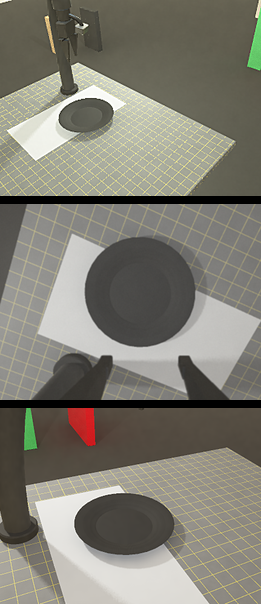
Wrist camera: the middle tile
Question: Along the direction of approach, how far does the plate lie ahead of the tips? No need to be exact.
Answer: 12in forward.

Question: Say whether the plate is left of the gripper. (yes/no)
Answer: Yes.

